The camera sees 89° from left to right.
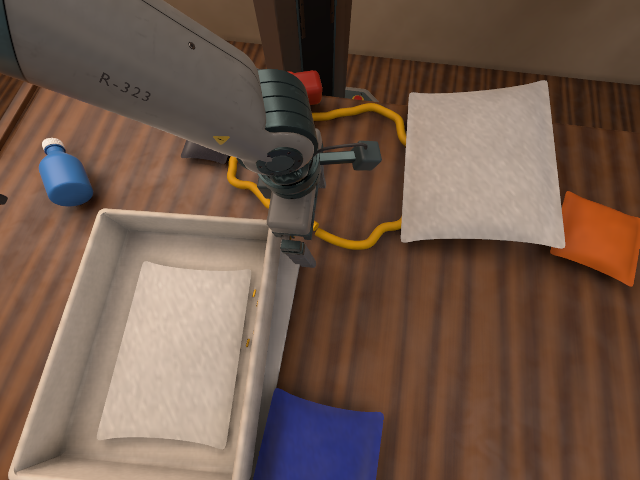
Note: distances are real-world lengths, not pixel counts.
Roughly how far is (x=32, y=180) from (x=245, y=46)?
1.474 metres

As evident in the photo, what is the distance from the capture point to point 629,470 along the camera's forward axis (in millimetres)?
450

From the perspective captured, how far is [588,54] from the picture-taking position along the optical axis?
152.0cm

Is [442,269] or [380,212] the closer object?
[442,269]

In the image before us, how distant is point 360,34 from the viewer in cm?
161.2

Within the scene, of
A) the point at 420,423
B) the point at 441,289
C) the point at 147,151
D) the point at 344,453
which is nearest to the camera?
the point at 344,453

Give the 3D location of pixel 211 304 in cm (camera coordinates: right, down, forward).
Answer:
(-17.1, 10.2, 51.0)

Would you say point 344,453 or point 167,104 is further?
point 344,453

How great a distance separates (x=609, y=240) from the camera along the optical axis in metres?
0.514

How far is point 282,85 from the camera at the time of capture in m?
0.259

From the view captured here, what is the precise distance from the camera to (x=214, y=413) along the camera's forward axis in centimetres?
46.1

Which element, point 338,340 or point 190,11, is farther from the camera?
point 190,11

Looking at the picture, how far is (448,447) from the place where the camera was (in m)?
0.463

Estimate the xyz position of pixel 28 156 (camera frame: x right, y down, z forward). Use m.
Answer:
(-0.579, -0.166, 0.642)

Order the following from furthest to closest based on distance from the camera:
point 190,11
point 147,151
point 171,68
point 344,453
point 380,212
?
point 190,11, point 147,151, point 380,212, point 344,453, point 171,68

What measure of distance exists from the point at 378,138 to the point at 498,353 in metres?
0.435

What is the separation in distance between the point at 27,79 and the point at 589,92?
2179mm

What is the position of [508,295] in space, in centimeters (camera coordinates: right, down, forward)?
(31.2, 9.2, 53.5)

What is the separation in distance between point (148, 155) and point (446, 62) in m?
1.625

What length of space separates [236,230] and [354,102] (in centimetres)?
37.4

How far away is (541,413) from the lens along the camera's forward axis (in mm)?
476

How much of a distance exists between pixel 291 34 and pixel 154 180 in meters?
0.524

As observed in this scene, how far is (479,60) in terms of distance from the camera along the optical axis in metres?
1.638
